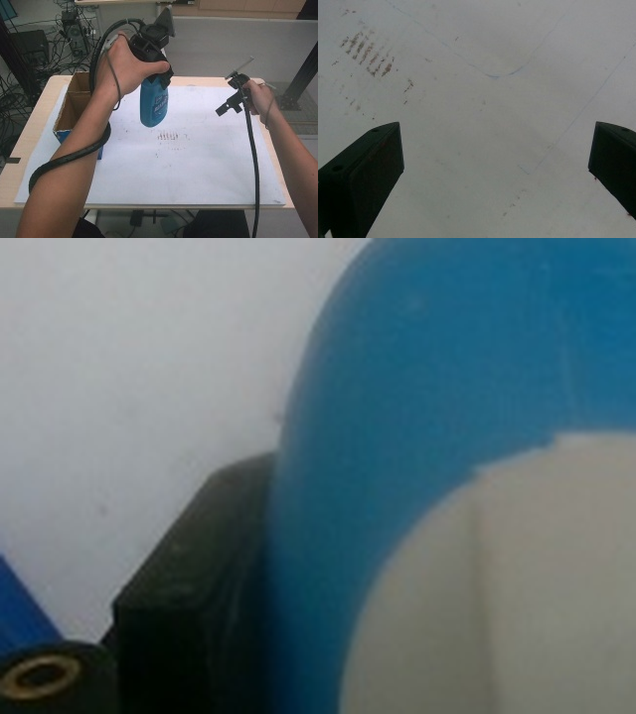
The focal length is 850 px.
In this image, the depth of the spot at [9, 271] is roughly 44.3 centimetres.
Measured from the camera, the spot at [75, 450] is 42.9 centimetres away.
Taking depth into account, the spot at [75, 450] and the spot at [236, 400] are 8.1 centimetres apart.
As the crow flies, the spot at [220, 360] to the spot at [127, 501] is 8.0 centimetres.
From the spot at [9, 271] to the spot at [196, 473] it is 14.1 centimetres.
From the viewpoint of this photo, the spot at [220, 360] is 41.9 centimetres away.
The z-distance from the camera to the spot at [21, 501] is 43.2 centimetres.
